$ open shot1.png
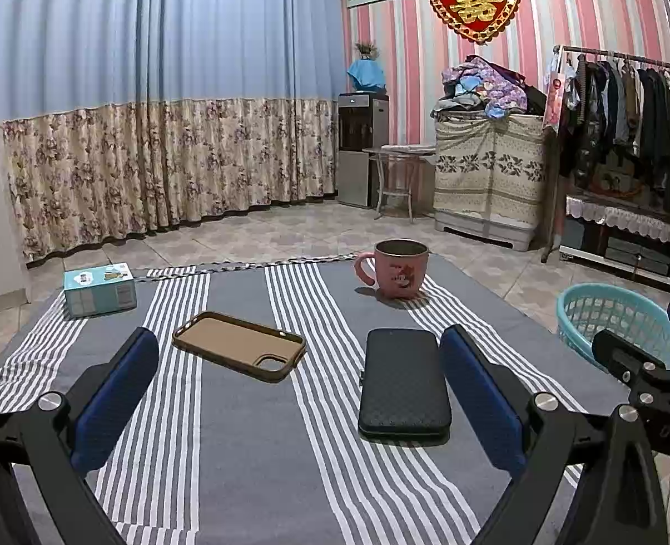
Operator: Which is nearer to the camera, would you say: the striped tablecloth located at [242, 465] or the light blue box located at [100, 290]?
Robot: the striped tablecloth
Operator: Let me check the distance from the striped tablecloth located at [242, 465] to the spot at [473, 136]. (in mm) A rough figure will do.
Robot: about 2274 mm
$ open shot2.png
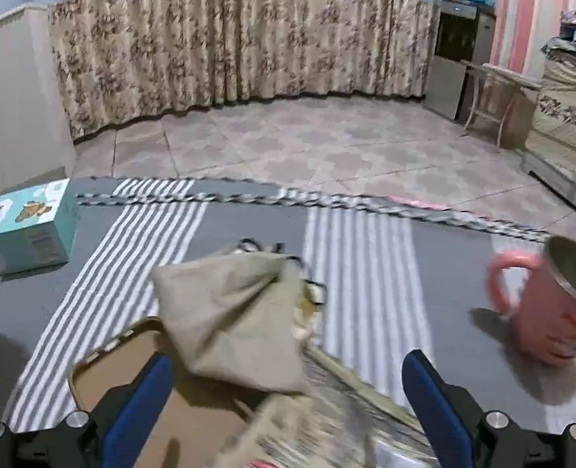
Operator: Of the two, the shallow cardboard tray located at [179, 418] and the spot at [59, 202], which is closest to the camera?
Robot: the shallow cardboard tray located at [179, 418]
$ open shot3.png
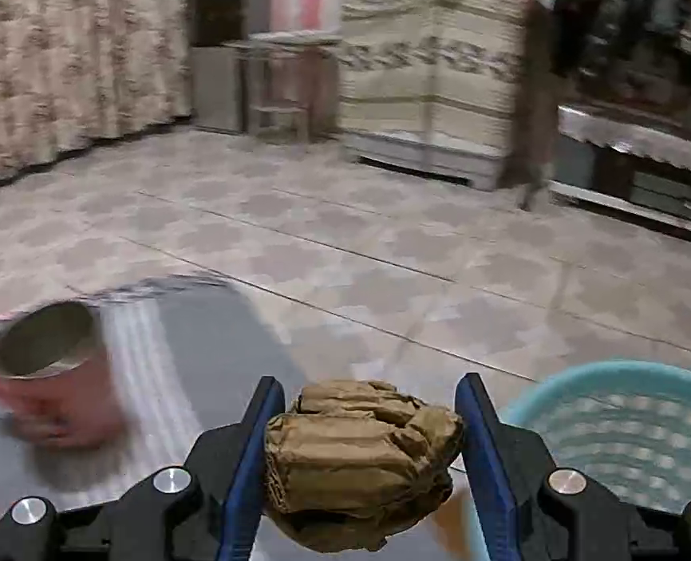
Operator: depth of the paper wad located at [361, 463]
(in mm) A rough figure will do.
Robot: about 94 mm
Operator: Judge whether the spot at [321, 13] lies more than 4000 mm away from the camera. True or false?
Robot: false
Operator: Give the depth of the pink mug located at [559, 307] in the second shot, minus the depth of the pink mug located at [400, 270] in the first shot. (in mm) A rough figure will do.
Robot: -327 mm
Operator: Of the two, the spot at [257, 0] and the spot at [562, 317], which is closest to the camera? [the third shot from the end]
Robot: the spot at [562, 317]
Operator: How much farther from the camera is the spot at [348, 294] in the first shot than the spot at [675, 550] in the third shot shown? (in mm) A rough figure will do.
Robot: 452 mm
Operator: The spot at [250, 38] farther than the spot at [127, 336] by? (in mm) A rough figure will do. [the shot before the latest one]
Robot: about 1702 mm
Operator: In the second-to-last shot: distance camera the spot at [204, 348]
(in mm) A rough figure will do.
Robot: about 146 mm
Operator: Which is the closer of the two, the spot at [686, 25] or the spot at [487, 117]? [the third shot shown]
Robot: the spot at [686, 25]
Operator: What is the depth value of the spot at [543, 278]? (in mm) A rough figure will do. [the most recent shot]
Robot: about 1376 mm
